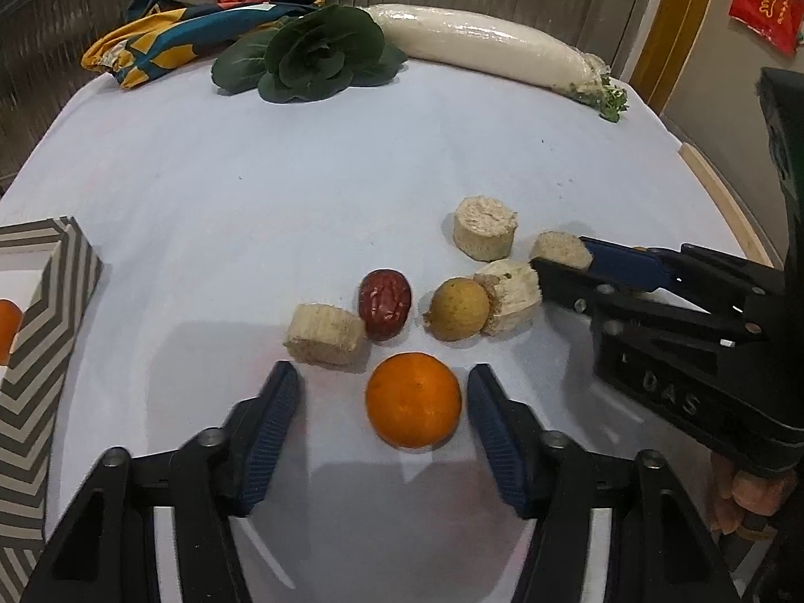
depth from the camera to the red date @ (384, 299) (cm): 13.1
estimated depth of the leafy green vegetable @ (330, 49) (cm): 25.6
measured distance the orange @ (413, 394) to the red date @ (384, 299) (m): 0.041
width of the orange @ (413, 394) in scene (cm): 3.0
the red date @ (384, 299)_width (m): 0.020
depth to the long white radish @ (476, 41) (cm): 29.3
